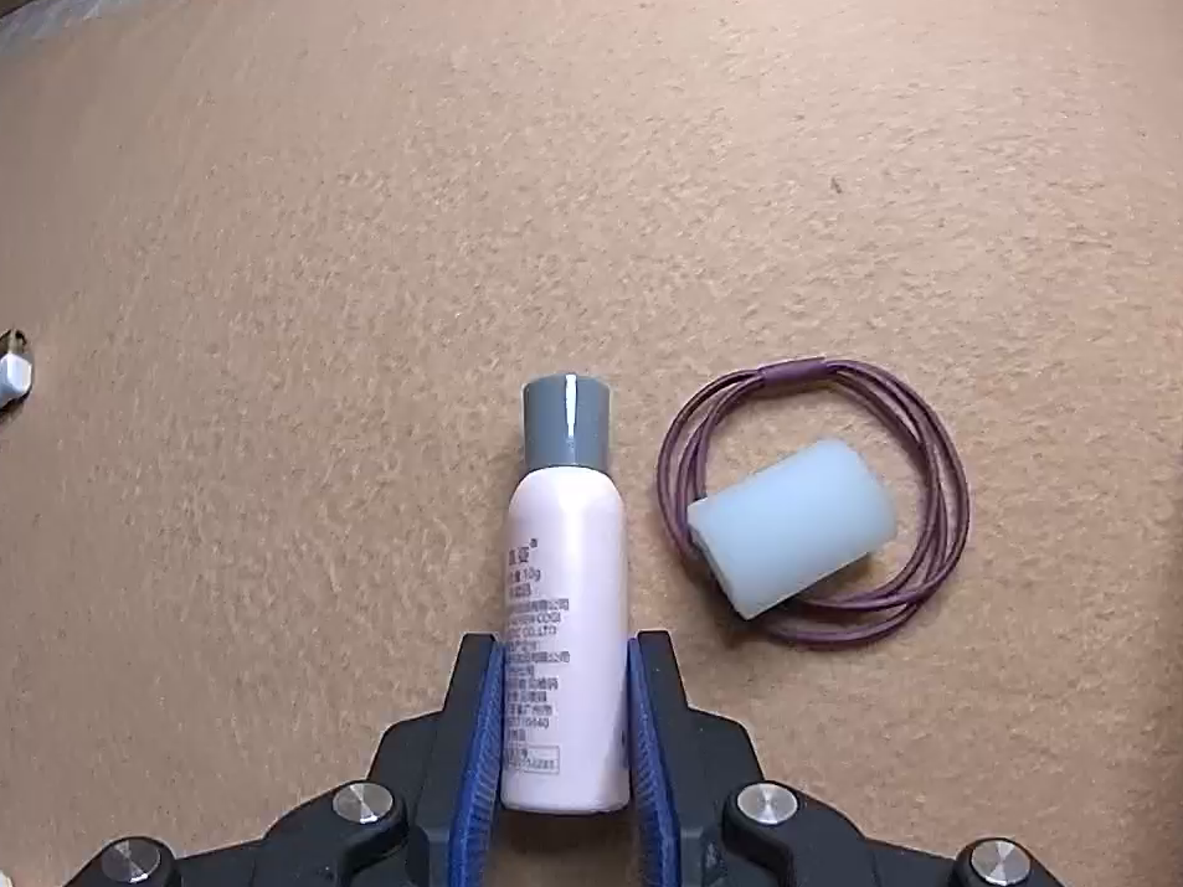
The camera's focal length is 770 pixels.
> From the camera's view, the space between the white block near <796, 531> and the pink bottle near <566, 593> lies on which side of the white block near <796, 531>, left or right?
left
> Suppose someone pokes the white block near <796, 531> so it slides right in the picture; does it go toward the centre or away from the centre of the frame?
away from the centre
